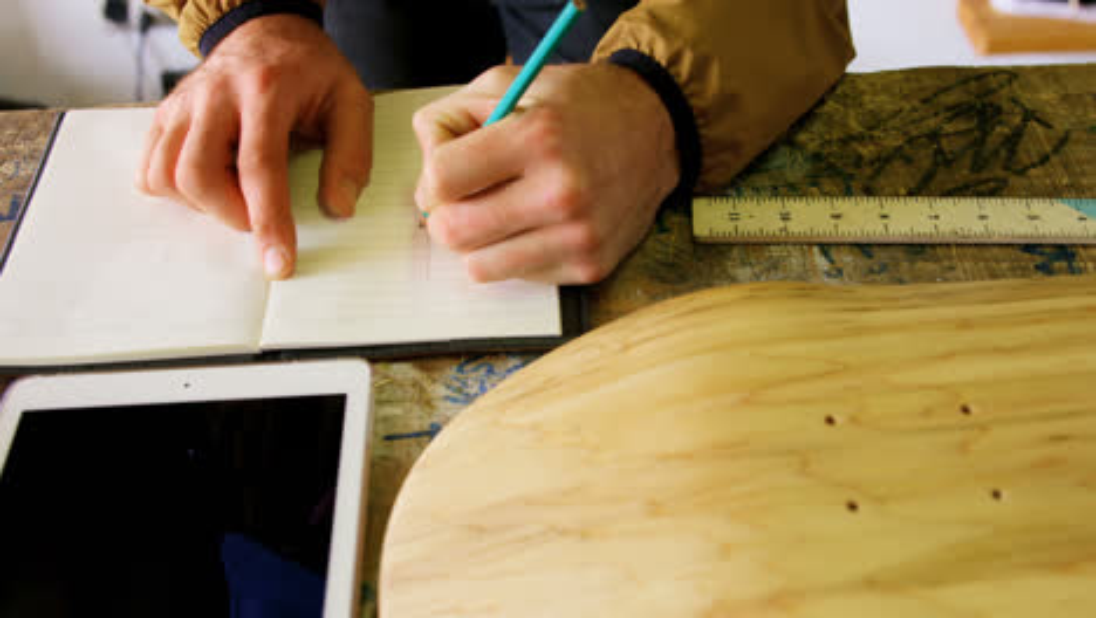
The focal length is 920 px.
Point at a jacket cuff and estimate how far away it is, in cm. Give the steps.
Location: (675, 115)
Edge pixels: (635, 50), (692, 195)
Size in pixels = √((692 - 635)² + (195 - 50)²) = 156 px
Physical size ≈ 7.8 cm
Depth = focal length × physical size / size in pixels = 920 × 7.8 / 156 = 46.0 cm
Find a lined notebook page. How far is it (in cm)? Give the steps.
Location: (389, 263)
Edge pixels: (293, 207), (556, 335)
Size in pixels = √((556 - 293)² + (335 - 207)²) = 292 px
Physical size ≈ 13.5 cm
Depth = focal length × physical size / size in pixels = 920 × 13.5 / 292 = 42.5 cm
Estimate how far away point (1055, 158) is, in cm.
47.5
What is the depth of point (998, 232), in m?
0.44
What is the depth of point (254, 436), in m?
0.37
